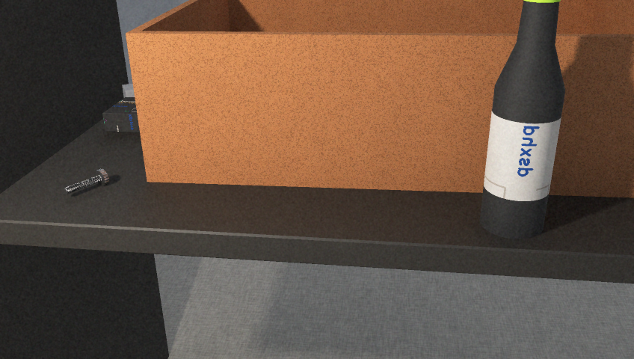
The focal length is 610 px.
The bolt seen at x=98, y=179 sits 0.685 m from the camera.
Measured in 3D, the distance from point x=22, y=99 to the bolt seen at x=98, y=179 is 0.428 m.
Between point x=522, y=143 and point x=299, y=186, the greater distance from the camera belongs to point x=299, y=186.
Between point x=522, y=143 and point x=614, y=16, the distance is 0.446 m.
